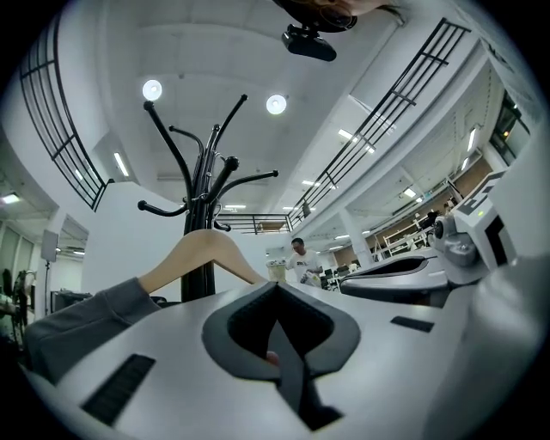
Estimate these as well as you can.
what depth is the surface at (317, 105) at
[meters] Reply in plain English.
The surface at (317, 105) sits about 3.50 m away.
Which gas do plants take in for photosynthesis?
Carbon dioxide
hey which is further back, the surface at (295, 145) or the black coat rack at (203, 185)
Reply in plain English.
The surface at (295, 145), by depth.
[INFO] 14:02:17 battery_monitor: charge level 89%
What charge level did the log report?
The log reported a charge level of 89%.
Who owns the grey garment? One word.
Unknown
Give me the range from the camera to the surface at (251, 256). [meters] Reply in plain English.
It's roughly 2.55 m from the lens.
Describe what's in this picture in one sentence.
A fisheye view of a bright indoor space with a black coat rack, a wooden hanger holding a grey garment, gripper hardware up close and a person in the background.
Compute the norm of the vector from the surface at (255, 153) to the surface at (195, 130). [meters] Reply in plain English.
About 2.41 m, straight-line.
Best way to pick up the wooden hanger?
Grip it near the middle of the wooden frame and lift it slowly and level so the garment doesn't slide off.
